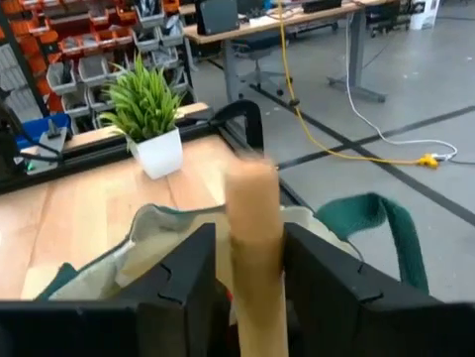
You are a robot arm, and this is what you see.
In this image, how far are the gripper's fingertips from the wooden handle located at (252, 238)? approximately 0.6 inches
